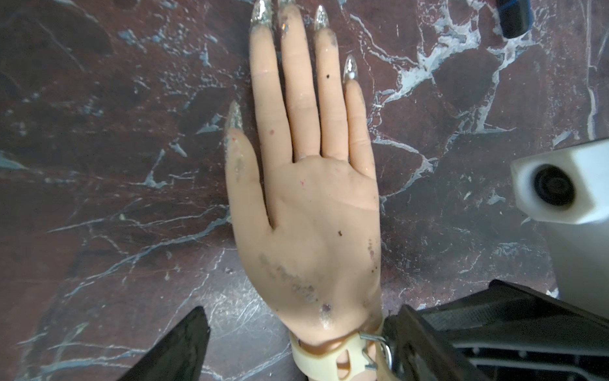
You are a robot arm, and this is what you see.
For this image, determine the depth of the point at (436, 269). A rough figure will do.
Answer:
Approx. 8 inches.
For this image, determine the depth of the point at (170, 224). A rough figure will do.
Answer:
Approx. 5 inches.
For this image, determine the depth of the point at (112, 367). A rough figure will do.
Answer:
Approx. 5 inches.
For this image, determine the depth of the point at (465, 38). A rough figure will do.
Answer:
Approx. 7 inches.
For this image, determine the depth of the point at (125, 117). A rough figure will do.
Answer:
Approx. 4 inches.
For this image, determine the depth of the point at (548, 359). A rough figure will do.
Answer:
Approx. 3 inches.
